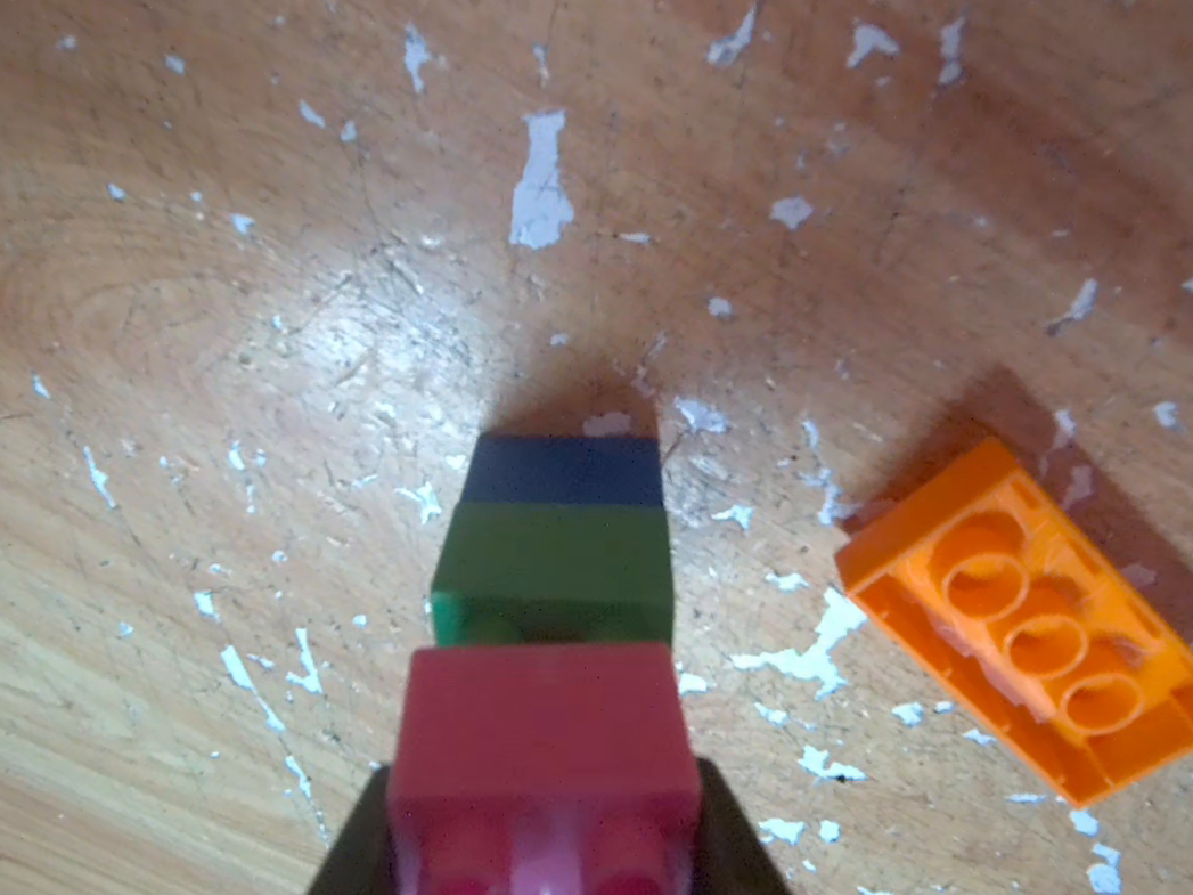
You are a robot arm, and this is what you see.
### Suppose a cable pulls the magenta brick near (545, 730) and the orange brick near (1035, 623) toward the lens at the same speed. Does the magenta brick near (545, 730) arrive first?
yes

### Would the magenta brick near (545, 730) lead if the orange brick near (1035, 623) and the magenta brick near (545, 730) got reeled in toward the camera together?
yes

### If a line-scan sensor read this frame column by column starting from the right edge, which would it capture first, the orange brick near (1035, 623) or the green brick near (549, 576)?
the orange brick

### Going to the magenta brick near (545, 730) after the orange brick near (1035, 623), would the gripper head right or left?
left

